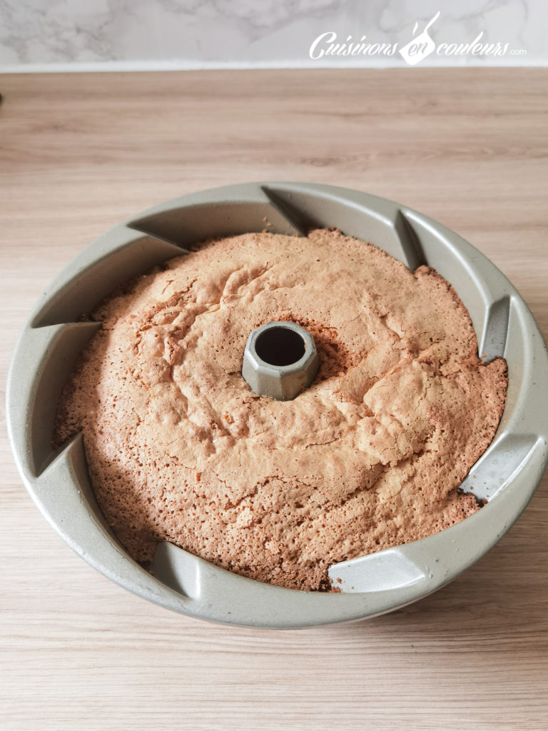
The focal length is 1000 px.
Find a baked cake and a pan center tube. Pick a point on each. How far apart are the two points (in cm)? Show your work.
Baked cake: at (267, 446), depth ≈ 46.6 cm
Pan center tube: at (280, 360), depth ≈ 51.1 cm
Offset across the image ≈ 4.0 cm
Depth offset = 51.1 - 46.6 = 4.5 cm
Straight-line distance = sqrt(offset across the image^2 + depth offset^2) = sqrt(4.0^2 + 4.5^2) = 6.0 cm
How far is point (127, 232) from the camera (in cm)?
52.8
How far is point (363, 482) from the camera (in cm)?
46.2
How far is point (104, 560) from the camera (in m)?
0.43
